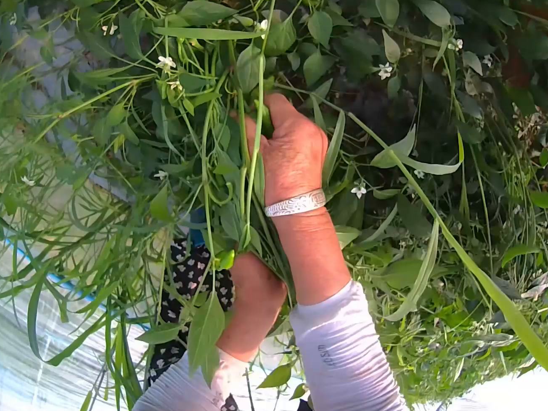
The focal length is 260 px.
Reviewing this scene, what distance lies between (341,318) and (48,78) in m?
0.645

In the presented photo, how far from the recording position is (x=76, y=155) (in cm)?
45.6

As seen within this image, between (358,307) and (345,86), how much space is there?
37.5 centimetres

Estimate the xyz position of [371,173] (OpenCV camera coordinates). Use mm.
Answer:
(160, -53, 401)

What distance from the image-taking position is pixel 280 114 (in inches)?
8.45

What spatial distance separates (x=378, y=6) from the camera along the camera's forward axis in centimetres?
17.6

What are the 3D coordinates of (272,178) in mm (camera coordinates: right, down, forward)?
(-1, -22, 207)

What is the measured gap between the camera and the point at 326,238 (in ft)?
0.697

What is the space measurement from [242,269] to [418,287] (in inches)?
7.18

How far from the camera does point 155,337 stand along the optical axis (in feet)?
0.731

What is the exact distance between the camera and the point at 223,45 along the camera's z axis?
226 millimetres

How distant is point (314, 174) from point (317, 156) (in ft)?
0.054

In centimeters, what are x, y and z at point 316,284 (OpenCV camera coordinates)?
(3.6, 6.6, 20.7)

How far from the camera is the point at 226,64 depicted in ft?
0.739

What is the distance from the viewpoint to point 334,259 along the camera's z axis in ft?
0.690

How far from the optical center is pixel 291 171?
0.205m

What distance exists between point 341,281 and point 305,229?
57mm
